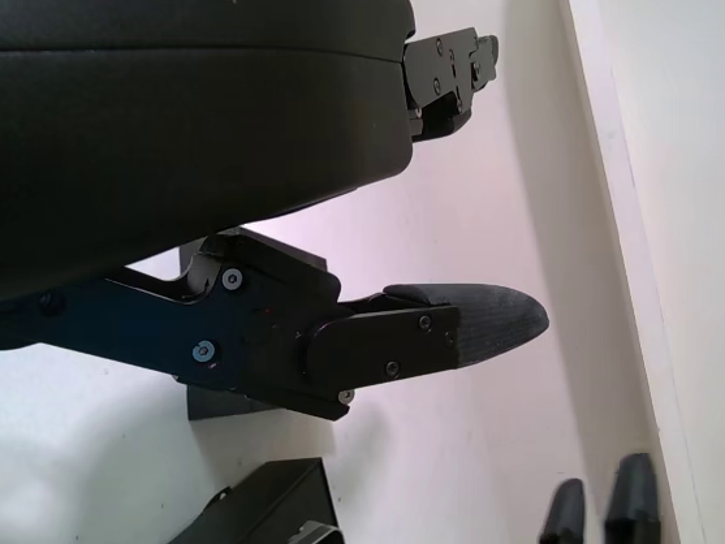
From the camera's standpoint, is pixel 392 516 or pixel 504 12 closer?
pixel 392 516

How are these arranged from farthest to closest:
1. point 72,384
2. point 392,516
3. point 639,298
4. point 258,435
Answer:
point 639,298, point 392,516, point 258,435, point 72,384

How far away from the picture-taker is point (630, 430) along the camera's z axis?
481 millimetres

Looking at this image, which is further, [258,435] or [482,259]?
[482,259]

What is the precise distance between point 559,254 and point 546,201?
2.12 inches

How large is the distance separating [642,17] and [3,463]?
0.563 metres

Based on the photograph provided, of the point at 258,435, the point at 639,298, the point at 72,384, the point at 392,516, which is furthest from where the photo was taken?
the point at 639,298

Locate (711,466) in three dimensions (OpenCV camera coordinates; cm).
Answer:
(32.3, 18.0, 46.1)

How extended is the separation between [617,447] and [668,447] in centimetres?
5.2

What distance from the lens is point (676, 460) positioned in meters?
0.445

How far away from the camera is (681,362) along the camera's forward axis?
0.467m

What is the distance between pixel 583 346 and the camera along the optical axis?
1.620 ft

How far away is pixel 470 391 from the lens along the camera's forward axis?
535mm

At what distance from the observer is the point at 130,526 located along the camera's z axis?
7.28 inches

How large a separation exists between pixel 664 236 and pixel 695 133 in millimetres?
95

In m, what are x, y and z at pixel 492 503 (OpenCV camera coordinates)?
(0.136, 0.241, 0.523)

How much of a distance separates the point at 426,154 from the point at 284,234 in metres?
0.267

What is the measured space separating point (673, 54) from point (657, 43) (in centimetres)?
1.7

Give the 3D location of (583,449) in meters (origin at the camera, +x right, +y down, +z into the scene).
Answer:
(0.219, 0.176, 0.497)

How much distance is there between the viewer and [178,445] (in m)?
0.211

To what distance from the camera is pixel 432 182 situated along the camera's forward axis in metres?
0.534

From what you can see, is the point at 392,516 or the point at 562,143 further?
the point at 562,143

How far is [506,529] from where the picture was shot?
53.7cm
